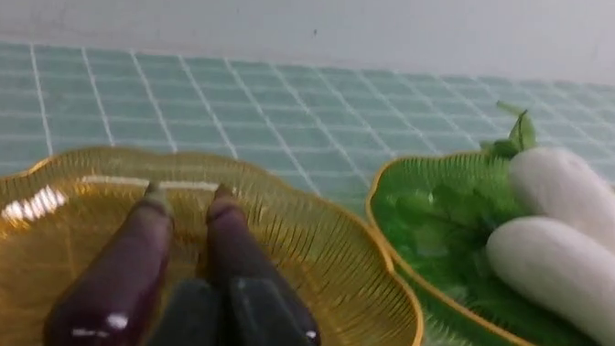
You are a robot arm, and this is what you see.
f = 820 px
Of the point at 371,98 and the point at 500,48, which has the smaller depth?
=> point at 371,98
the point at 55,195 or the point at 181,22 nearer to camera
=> point at 55,195
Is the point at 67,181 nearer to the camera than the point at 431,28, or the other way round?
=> point at 67,181
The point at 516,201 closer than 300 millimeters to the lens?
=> No.
